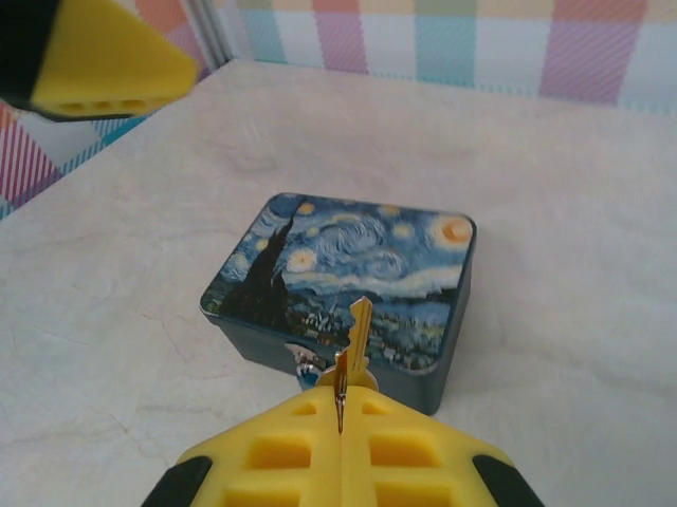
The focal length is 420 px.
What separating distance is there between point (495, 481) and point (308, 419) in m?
0.033

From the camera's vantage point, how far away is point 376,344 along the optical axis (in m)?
0.248

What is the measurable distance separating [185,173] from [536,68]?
1.537 feet

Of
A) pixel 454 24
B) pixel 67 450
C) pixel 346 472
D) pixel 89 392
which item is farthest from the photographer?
pixel 454 24

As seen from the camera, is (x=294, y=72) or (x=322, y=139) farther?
(x=294, y=72)

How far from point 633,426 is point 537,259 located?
0.142 metres

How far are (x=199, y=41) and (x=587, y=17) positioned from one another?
65.7 centimetres

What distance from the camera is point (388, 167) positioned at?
476mm

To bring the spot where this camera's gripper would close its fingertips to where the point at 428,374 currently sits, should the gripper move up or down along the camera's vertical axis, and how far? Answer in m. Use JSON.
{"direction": "down", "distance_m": 0.032}

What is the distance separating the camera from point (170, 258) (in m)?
0.450

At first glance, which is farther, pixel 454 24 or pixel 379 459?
pixel 454 24

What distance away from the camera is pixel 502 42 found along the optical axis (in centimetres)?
51.3

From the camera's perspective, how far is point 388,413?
3.07 inches

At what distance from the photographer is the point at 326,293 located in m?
0.281

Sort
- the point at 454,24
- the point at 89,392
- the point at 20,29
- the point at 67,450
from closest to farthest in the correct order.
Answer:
the point at 20,29, the point at 67,450, the point at 89,392, the point at 454,24

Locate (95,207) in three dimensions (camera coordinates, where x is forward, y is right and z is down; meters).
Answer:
(0.546, -0.314, -0.063)

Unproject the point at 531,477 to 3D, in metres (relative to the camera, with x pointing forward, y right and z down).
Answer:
(0.251, 0.121, 0.136)

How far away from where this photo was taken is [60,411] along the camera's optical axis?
34.9 cm

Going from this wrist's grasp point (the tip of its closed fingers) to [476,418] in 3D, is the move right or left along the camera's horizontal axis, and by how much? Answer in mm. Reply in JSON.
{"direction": "right", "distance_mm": 95}

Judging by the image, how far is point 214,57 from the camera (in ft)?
2.701

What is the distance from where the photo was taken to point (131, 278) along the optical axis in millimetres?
441

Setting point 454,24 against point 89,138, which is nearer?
point 454,24

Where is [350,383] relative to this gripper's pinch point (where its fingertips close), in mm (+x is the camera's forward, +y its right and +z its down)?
(-1, 2, -7)

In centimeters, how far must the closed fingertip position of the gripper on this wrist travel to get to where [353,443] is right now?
2.5

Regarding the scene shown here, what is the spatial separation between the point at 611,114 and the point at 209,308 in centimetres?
47.3

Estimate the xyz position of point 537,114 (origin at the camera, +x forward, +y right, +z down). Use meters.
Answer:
(0.486, 0.240, -0.166)

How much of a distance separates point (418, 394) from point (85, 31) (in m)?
0.247
